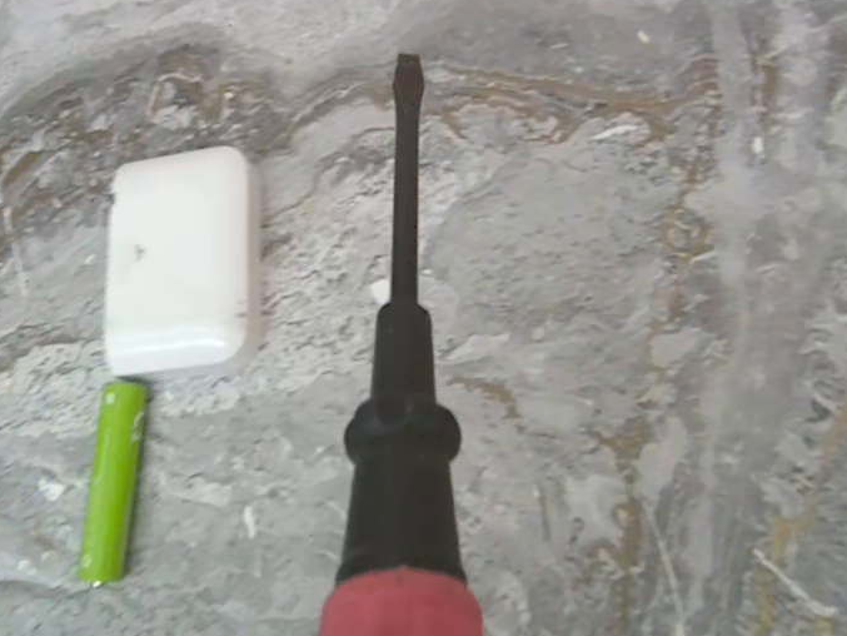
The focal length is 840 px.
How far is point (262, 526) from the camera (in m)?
0.194
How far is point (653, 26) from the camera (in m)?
0.206
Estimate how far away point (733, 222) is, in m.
0.187
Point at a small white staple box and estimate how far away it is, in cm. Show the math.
Position in the image: (183, 256)
Edges: (180, 155), (183, 370)
Size in pixels = √((183 − 180)² + (370 − 155)²) = 215 px
True size ≈ 5.2 cm
Distance from the camera = focal length × true size ÷ size in pixels = 840 × 5.2 ÷ 215 = 20.3 cm
